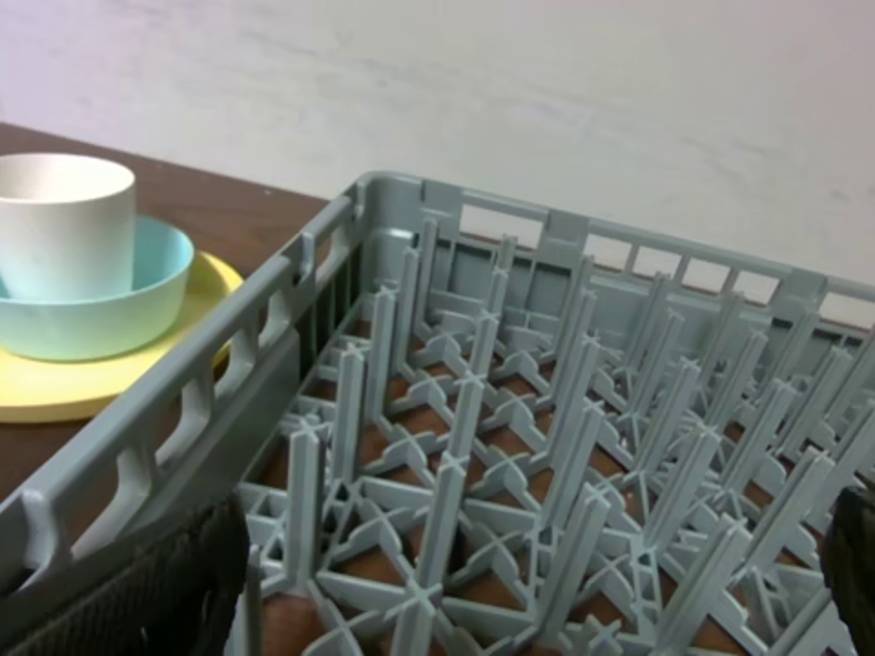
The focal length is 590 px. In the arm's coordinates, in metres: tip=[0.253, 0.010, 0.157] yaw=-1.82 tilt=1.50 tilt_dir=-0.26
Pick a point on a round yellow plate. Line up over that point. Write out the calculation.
Round yellow plate: pixel (8, 389)
Going straight down, the gripper lands: below the picture
Offset right in the picture ≈ -0.243 m
Offset up in the picture ≈ 0.177 m
Picture right, in the arm's axes = (cos(yaw), sin(yaw)) = (cos(-1.82), sin(-1.82)) = (-0.247, -0.969)
Picture up, in the arm's axes = (-sin(yaw), cos(yaw)) = (0.969, -0.247)
Move = offset right * picture right + offset up * picture up = -0.243 * (-0.247, -0.969) + 0.177 * (0.969, -0.247) = (0.232, 0.192) m
Target = tip + move = (0.253, 0.010) + (0.232, 0.192) = (0.485, 0.202) m
Distance to move = sqrt(0.232^2 + 0.192^2) = 0.301 m
Lined up already (within 0.02 m)? 0.301 >= 0.02, so no
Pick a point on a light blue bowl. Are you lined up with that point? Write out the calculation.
Light blue bowl: pixel (92, 328)
Going straight down, the gripper lands: below the picture
Offset right in the picture ≈ -0.213 m
Offset up in the picture ≈ 0.201 m
Picture right, in the arm's axes = (cos(yaw), sin(yaw)) = (cos(-1.82), sin(-1.82)) = (-0.247, -0.969)
Picture up, in the arm's axes = (-sin(yaw), cos(yaw)) = (0.969, -0.247)
Move = offset right * picture right + offset up * picture up = -0.213 * (-0.247, -0.969) + 0.201 * (0.969, -0.247) = (0.247, 0.157) m
Target = tip + move = (0.253, 0.010) + (0.247, 0.157) = (0.500, 0.167) m
Distance to move = sqrt(0.247^2 + 0.157^2) = 0.293 m
Lined up (within 0.02 m)? 0.293 >= 0.02, so no
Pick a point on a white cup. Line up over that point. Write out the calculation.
White cup: pixel (61, 221)
Going straight down, the gripper lands: below the picture
Offset right in the picture ≈ -0.233 m
Offset up in the picture ≈ 0.220 m
Picture right, in the arm's axes = (cos(yaw), sin(yaw)) = (cos(-1.82), sin(-1.82)) = (-0.247, -0.969)
Picture up, in the arm's axes = (-sin(yaw), cos(yaw)) = (0.969, -0.247)
Move = offset right * picture right + offset up * picture up = -0.233 * (-0.247, -0.969) + 0.220 * (0.969, -0.247) = (0.271, 0.171) m
Target = tip + move = (0.253, 0.010) + (0.271, 0.171) = (0.524, 0.181) m
Distance to move = sqrt(0.271^2 + 0.171^2) = 0.320 m
Lined up already (within 0.02 m)? 0.320 >= 0.02, so no
